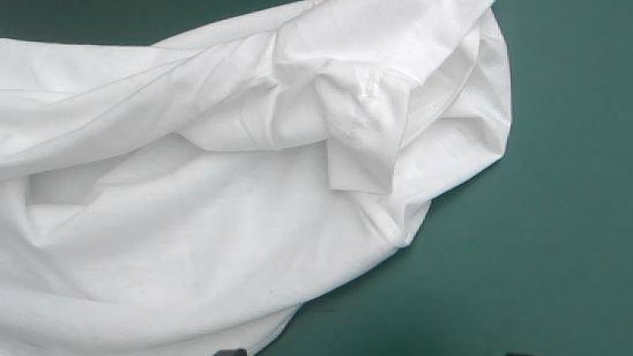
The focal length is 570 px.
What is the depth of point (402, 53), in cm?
25.8
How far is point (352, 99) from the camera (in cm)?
25.0
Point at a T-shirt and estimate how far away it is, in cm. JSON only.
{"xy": [196, 223], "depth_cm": 29.7}
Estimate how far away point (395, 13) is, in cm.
25.5
